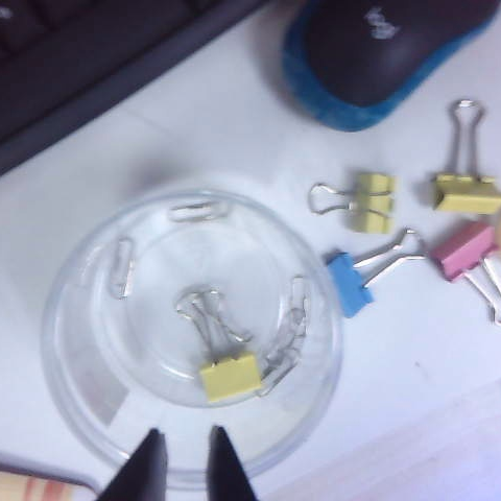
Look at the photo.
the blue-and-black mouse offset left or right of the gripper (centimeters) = right: 5
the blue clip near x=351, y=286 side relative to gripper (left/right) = right
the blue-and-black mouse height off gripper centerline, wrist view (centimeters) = up: 6
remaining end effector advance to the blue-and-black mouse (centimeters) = 12
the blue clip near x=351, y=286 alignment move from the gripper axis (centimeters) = right: 6 / down: 3
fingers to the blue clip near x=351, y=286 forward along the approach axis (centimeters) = 11
